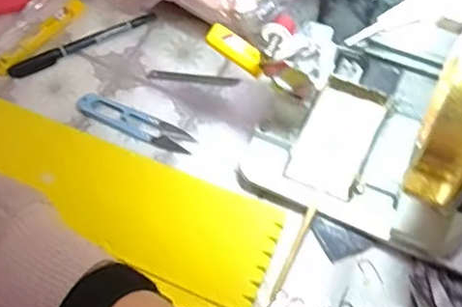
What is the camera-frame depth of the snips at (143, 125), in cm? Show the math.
Edge pixels: (75, 105), (190, 153)
Physical size across the view ≈ 10.2 cm
Size in the image = √((190 − 75)² + (153 − 105)²) = 125 px
Focal length ≈ 610 px
Distance = focal length × physical size / size in the image = 610 × 10.2 / 125 = 49.8 cm
